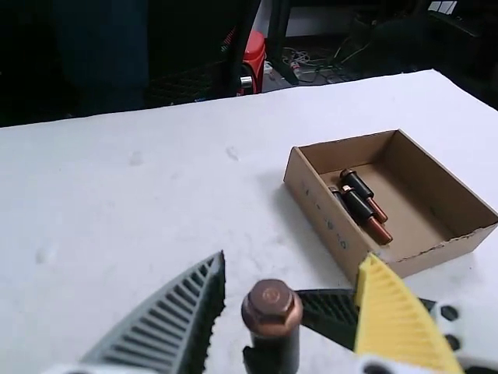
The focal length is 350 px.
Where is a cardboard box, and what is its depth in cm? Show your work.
Position in the image: (438, 222)
Edges: (350, 138), (434, 265)
Size in pixels = √((434 − 350)² + (265 − 138)²) = 152 px
Physical size ≈ 15.6 cm
Distance = focal length × physical size ÷ size in pixels = 350 × 15.6 ÷ 152 = 35.9 cm
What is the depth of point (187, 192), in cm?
37.0
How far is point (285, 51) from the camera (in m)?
2.48
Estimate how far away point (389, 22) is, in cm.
167.0
